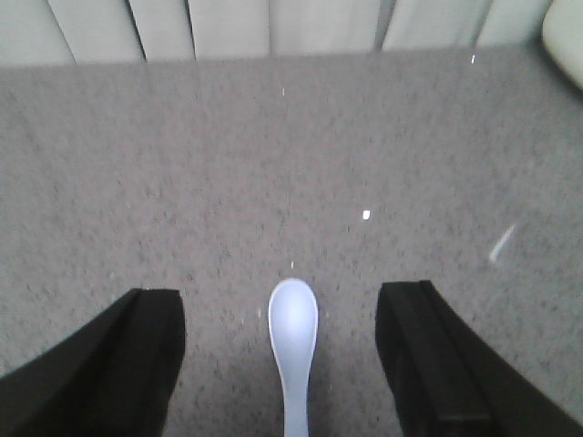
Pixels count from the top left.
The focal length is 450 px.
**Question:** Please report the distance between the lens and point (128,250). Use a full sentence.
**Answer:** From the viewpoint of this photo, point (128,250) is 0.381 metres away.

**Question:** Is point (459,15) or is point (547,152) the farther one from the camera? Use a full sentence.
**Answer:** Of point (459,15) and point (547,152), the more distant from the viewpoint is point (459,15).

**Question:** Is point (268,77) nearer to the point the photo was taken from than point (269,412)? (yes/no)
**Answer:** No

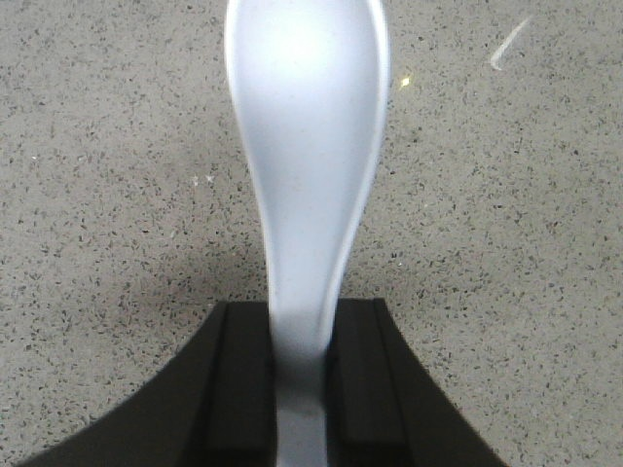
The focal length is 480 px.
**Question:** Please report the distance between the lens and point (288,363). Use a full sentence.
**Answer:** From the viewpoint of this photo, point (288,363) is 0.101 metres away.

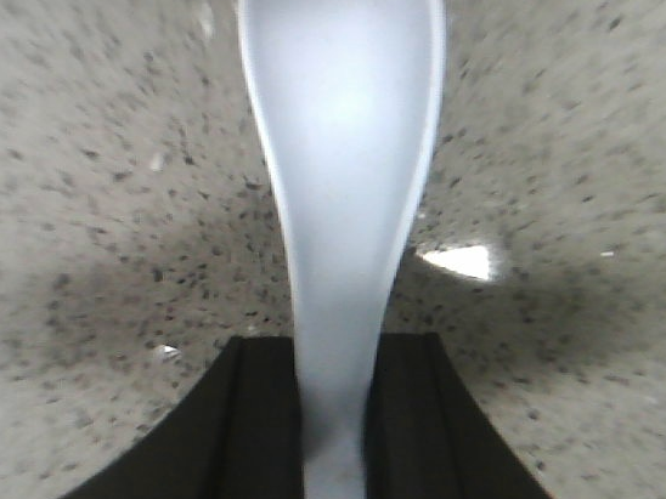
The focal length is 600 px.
**Question:** Please report the distance between the lens and point (328,311). Use a full sentence.
**Answer:** From the viewpoint of this photo, point (328,311) is 0.111 metres away.

